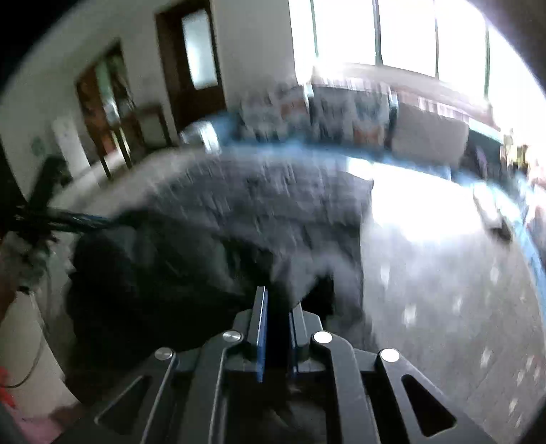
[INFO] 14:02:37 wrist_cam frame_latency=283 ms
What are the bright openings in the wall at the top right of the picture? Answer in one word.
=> Windows
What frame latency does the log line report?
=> The log line reports a frame latency of 283 ms.
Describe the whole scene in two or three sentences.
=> Dark fabric lies bunched up on a broad, light-coloured surface, with two black gripper fingers reaching in from the bottom and another dark device held by a hand at the left edge. Behind it are cushioned seating with some blue on it, bright windows and a dark brown door. The view is wide-angle, with dark corners.
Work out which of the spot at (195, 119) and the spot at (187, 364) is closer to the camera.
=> spot at (187, 364)
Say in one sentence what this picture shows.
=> A black two-fingered gripper is positioned over a bunched-up piece of dark fabric in a bright room.
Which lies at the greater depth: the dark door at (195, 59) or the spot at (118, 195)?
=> dark door at (195, 59)
